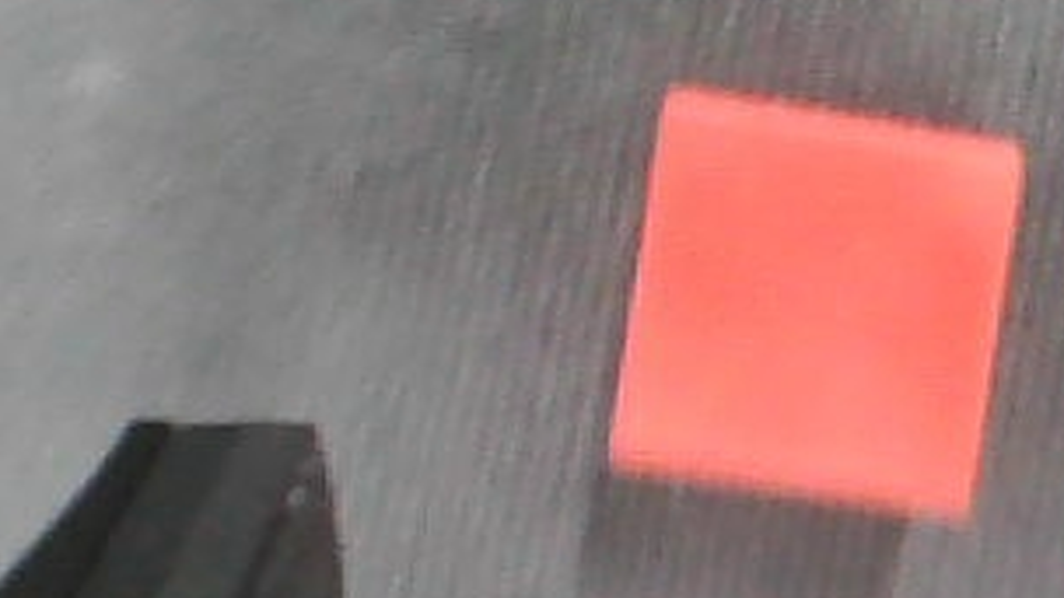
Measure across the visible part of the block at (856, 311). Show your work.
Real size ≈ 3.4 cm
Edges: (635, 277), (998, 333)
Size in pixels = √((998 − 635)² + (333 − 277)²) = 367 px
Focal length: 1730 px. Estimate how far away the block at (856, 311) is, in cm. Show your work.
Distance from the camera = focal length × real size / size in pixels = 1730 × 3.4 / 367 = 16.0 cm
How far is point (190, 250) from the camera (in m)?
0.20
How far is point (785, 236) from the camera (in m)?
0.16
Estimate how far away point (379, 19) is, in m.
0.20
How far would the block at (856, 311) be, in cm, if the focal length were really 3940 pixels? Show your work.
Distance from the camera = focal length × real size / size in pixels = 3940 × 3.4 / 367 = 36.5 cm
